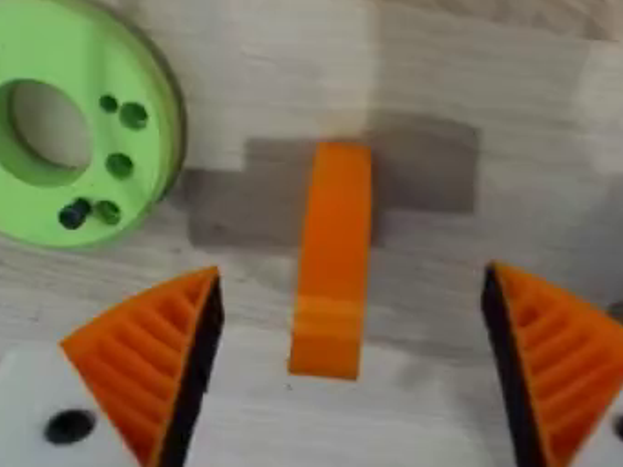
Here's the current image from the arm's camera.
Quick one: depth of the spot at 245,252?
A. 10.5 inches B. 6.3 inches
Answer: A
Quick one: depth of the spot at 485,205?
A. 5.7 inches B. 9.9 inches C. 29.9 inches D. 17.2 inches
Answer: B
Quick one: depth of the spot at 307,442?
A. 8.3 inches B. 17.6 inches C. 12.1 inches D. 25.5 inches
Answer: C
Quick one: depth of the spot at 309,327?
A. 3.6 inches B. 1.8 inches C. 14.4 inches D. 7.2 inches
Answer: D
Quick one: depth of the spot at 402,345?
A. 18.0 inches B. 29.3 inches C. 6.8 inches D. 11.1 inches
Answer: D
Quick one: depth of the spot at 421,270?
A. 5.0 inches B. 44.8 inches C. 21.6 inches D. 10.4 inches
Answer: D
